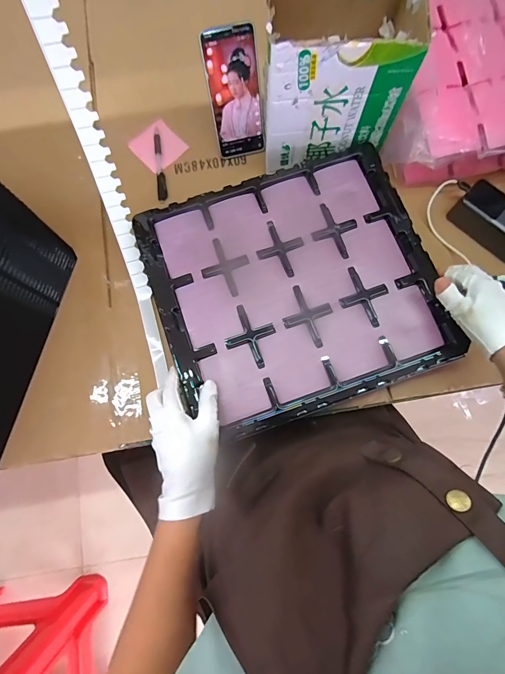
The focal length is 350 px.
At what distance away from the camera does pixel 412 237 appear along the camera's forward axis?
486 mm

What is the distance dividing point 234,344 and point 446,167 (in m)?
0.46

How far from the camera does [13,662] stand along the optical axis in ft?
2.67

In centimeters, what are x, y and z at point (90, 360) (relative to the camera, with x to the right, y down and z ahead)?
(-24.5, 3.5, 52.2)

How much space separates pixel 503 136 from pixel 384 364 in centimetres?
36.6

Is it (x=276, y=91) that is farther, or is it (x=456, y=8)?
(x=456, y=8)

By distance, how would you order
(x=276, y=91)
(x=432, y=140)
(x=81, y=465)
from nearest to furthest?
(x=276, y=91), (x=432, y=140), (x=81, y=465)

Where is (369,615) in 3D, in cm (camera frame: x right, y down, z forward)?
(7.8, 18.4, 22.8)

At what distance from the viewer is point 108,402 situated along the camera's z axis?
0.51m

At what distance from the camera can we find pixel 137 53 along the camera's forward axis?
690 millimetres

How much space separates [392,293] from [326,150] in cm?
24.8

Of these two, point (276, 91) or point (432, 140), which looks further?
point (432, 140)

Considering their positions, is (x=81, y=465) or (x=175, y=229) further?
(x=81, y=465)

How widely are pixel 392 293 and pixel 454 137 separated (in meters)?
0.23

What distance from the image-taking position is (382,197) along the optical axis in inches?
19.63

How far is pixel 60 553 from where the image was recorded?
1.23m

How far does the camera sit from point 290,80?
1.366 ft

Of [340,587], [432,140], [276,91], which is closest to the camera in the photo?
[340,587]

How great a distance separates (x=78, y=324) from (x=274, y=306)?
30.6 cm

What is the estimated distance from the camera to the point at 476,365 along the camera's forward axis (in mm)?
494

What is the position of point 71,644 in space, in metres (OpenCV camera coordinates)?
(-0.509, 0.864, 0.970)

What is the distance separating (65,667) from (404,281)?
1.31 m

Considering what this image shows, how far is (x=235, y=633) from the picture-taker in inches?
9.49
